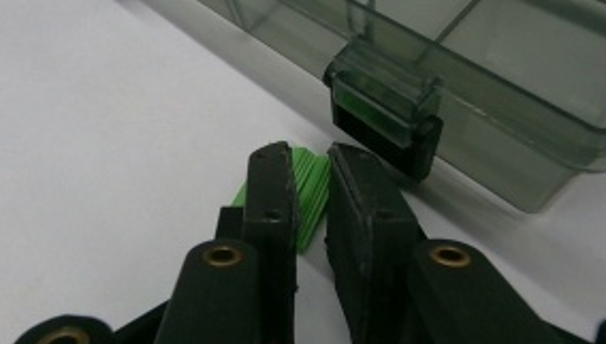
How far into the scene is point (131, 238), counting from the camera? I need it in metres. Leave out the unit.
0.120

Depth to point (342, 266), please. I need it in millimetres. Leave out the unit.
87

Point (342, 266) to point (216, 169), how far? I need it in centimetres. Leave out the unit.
5.2

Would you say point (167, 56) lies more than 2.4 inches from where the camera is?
yes

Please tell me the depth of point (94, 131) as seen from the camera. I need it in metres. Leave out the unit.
0.137

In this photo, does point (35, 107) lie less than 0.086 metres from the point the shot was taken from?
no

